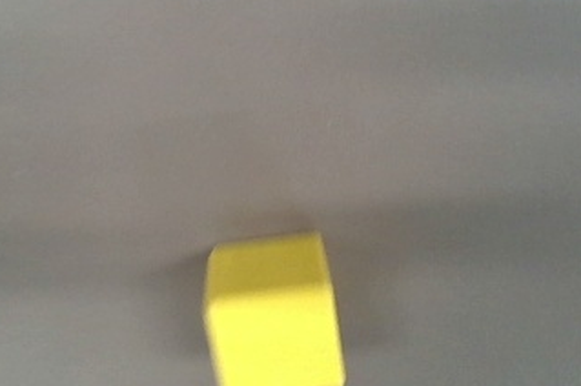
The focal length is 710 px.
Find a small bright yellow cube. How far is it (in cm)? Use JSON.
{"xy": [270, 308], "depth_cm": 27.9}
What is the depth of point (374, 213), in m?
0.310
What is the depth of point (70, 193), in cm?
31.5
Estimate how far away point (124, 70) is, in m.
0.294
